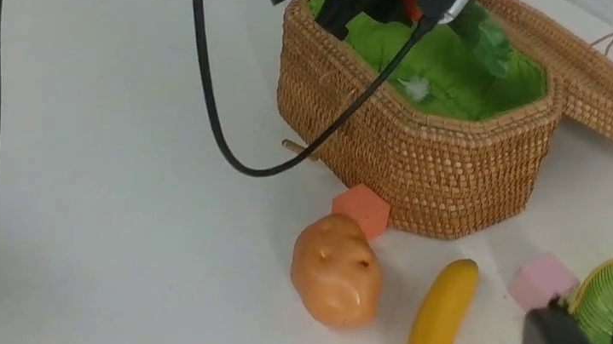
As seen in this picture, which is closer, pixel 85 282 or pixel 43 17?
pixel 85 282

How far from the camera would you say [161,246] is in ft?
2.14

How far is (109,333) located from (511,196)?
0.35m

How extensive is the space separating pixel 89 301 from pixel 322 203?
0.22 m

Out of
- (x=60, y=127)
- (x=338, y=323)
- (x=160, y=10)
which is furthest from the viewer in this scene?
(x=160, y=10)

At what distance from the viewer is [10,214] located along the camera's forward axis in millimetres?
672

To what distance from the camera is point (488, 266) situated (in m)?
0.66

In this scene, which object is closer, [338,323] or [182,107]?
[338,323]

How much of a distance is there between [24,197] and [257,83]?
0.28 metres

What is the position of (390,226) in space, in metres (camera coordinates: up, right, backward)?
(-0.049, 0.075, -0.686)

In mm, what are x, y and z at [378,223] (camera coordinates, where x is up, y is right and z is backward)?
(-44, 62, -657)

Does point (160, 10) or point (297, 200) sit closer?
point (297, 200)

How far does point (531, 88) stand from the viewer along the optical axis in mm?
674

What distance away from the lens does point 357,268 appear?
1.877 ft

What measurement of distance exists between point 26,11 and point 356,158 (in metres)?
0.48

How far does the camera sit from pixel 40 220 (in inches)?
26.26

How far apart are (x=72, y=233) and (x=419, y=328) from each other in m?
0.30

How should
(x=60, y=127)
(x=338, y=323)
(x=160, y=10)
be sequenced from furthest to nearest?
1. (x=160, y=10)
2. (x=60, y=127)
3. (x=338, y=323)

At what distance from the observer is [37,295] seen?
0.61 metres

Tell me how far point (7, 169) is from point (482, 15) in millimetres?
456

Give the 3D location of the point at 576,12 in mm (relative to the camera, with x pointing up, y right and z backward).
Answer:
(203, 343, -996)

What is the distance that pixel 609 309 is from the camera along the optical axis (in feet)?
2.00

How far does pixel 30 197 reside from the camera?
68.8 cm
